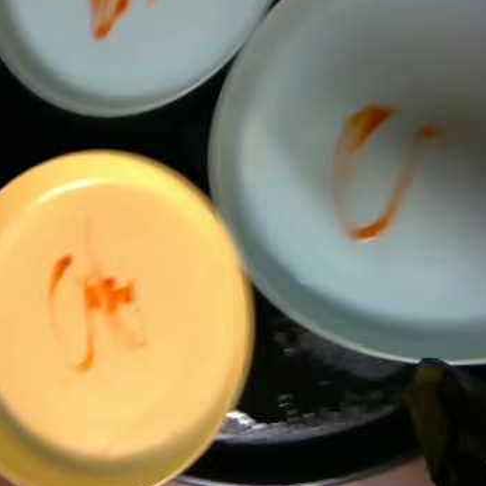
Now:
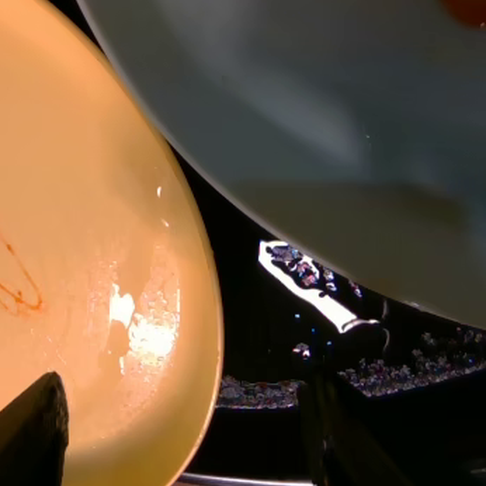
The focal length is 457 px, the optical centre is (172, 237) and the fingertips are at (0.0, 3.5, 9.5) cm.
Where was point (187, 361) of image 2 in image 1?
[213, 400]
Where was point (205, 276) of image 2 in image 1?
[240, 350]
